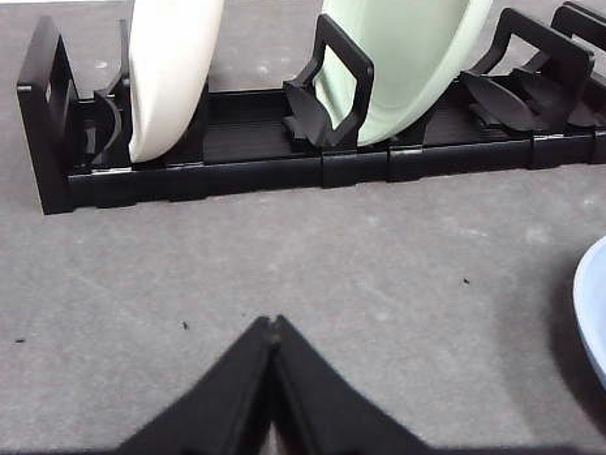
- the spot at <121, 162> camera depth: 34.4 centimeters.
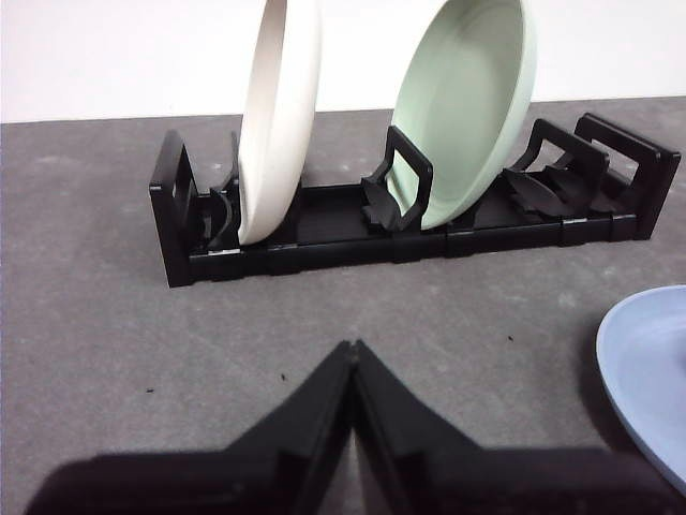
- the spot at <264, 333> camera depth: 31.5 centimeters.
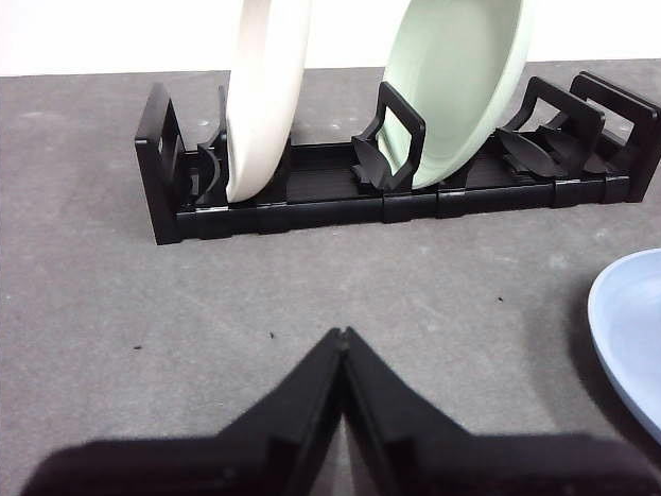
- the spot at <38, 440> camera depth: 22.5 centimeters.
